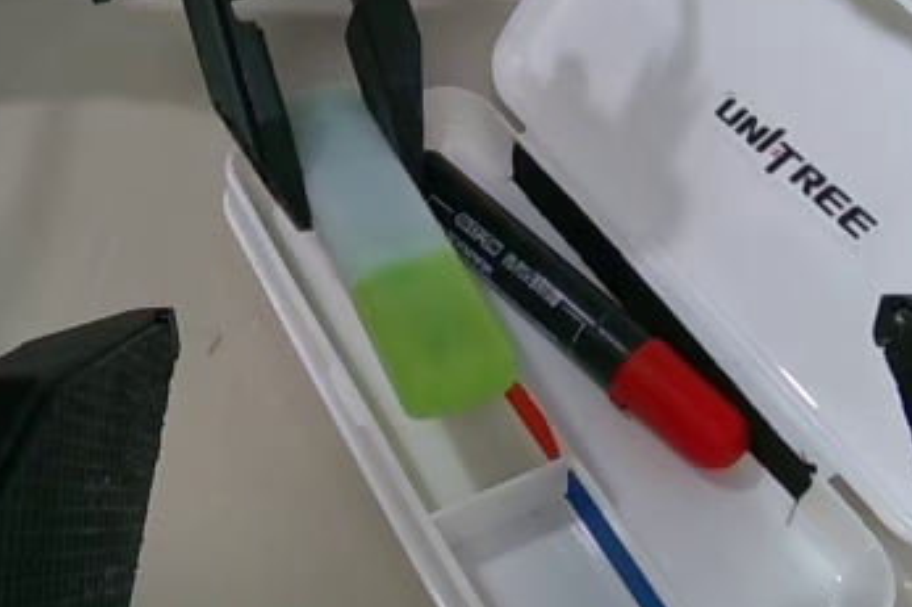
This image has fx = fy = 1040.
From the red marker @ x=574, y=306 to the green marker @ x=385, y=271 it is 6 cm.
